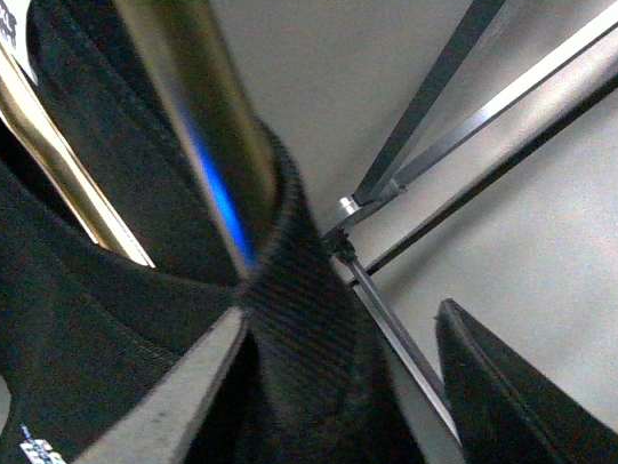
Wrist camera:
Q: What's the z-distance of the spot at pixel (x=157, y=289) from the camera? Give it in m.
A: 0.102 m
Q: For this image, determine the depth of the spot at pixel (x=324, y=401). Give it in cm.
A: 7.0 cm
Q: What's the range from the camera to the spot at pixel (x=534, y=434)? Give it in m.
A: 0.067 m
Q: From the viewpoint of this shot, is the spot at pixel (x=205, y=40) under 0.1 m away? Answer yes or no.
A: yes
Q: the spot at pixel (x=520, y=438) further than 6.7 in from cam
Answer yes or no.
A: no
